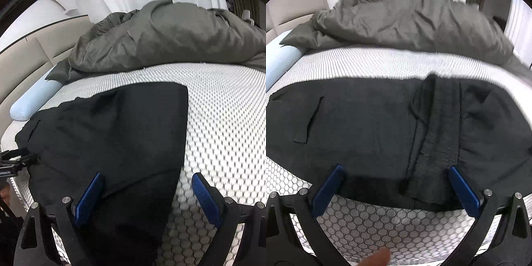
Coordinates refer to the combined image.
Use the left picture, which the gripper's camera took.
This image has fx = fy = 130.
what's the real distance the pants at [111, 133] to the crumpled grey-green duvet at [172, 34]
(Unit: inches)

15.2

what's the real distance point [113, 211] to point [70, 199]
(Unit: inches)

1.6

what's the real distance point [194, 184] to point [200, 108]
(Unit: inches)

5.4

